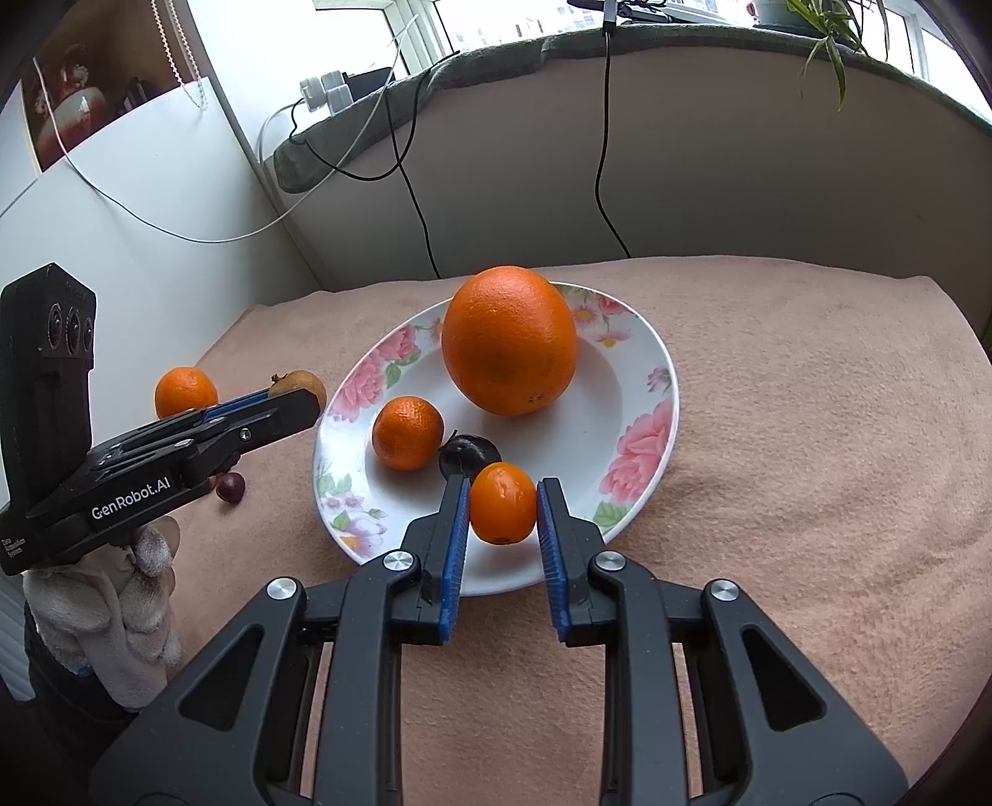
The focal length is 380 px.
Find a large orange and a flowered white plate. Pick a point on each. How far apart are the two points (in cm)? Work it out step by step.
Large orange: pixel (508, 336), depth ≈ 15.6 cm
Flowered white plate: pixel (604, 438), depth ≈ 16.0 cm
Gap in the image plane ≈ 6.0 cm
Depth gap = 16.0 - 15.6 = 0.4 cm
Straight-line distance = √(gap in the image plane² + depth gap²) = √(6.0² + 0.4²) = 6.0 cm
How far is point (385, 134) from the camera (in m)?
0.361
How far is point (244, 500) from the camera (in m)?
0.220
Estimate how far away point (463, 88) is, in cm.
30.3
